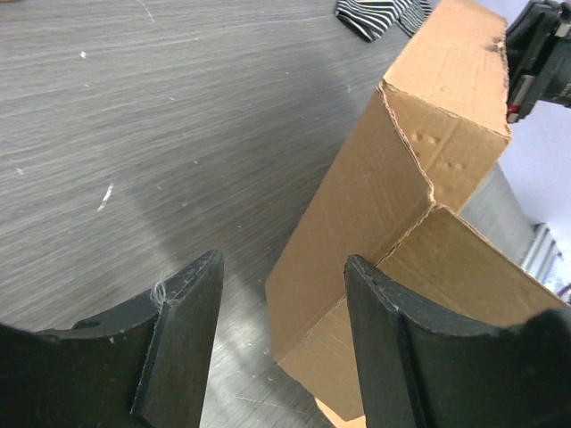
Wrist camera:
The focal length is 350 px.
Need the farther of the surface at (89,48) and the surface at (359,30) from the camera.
The surface at (359,30).

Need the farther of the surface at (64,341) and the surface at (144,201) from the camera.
The surface at (144,201).

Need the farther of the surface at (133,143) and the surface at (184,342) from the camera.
The surface at (133,143).

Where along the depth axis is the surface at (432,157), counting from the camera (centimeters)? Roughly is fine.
15 cm.

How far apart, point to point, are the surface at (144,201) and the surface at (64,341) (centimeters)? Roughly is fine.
25 cm.

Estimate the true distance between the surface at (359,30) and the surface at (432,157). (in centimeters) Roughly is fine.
45 cm.

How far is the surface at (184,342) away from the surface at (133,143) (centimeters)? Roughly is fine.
24 cm.

